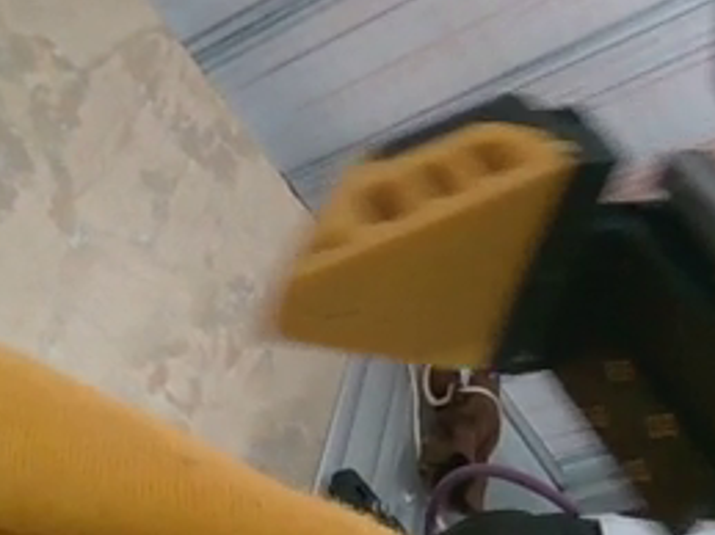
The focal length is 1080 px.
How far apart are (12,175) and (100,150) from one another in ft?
0.21

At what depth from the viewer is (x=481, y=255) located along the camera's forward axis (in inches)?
8.45

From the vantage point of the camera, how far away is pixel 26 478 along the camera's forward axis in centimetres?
9.7

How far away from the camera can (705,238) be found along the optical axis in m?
0.21

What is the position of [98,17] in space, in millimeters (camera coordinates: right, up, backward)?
(-137, 133, -573)

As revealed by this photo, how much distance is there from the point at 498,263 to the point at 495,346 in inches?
1.05

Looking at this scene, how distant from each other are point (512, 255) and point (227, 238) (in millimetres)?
401

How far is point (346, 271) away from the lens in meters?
0.20

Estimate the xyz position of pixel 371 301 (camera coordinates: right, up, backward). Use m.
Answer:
(0.003, -0.007, -0.209)

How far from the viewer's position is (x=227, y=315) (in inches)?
22.91

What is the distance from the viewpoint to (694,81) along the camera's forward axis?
666mm

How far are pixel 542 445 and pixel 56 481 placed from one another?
810 mm

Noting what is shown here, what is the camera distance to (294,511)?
8.8 centimetres

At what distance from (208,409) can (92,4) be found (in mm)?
223

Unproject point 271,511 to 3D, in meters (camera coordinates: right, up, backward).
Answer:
(-0.007, -0.020, -0.088)

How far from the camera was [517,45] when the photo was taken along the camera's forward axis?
67.3 cm

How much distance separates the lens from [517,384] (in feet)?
2.80
